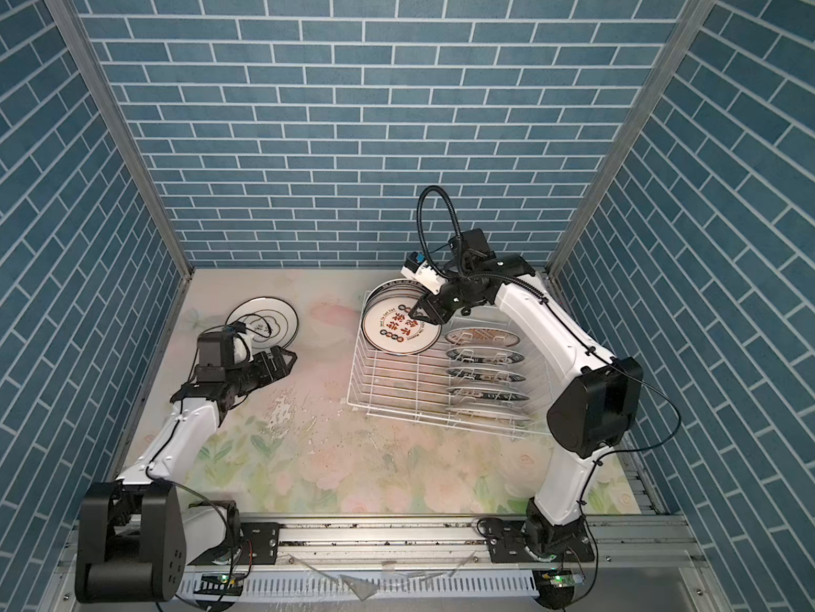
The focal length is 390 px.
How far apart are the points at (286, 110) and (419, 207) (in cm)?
41.1
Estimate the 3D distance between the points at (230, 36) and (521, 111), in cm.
65.2
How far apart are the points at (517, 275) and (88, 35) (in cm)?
94.8
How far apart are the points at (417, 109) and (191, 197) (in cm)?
64.1
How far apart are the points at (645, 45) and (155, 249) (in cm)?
127.0
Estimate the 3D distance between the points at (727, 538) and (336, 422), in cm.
76.2
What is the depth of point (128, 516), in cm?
44.7
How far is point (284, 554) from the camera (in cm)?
74.1
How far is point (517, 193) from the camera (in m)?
1.059
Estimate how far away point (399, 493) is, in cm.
81.8
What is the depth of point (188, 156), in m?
0.976
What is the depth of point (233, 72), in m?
0.822
